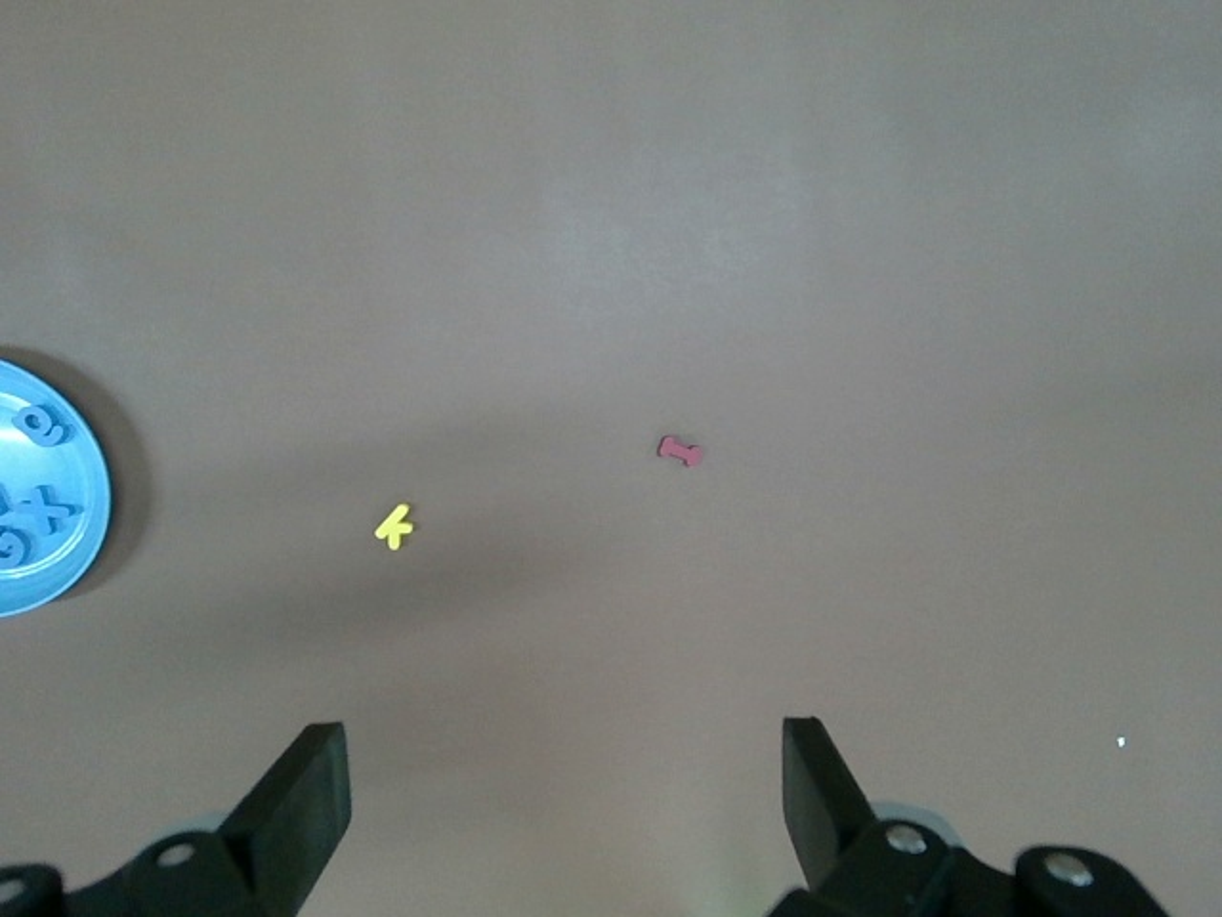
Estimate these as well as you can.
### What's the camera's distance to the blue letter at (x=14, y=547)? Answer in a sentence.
The distance between the lens and the blue letter at (x=14, y=547) is 55.4cm.

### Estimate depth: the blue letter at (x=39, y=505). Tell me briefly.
The depth of the blue letter at (x=39, y=505) is 55.0cm.

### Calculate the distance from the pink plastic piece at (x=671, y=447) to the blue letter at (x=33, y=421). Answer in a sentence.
The Euclidean distance from the pink plastic piece at (x=671, y=447) to the blue letter at (x=33, y=421) measures 47.7cm.

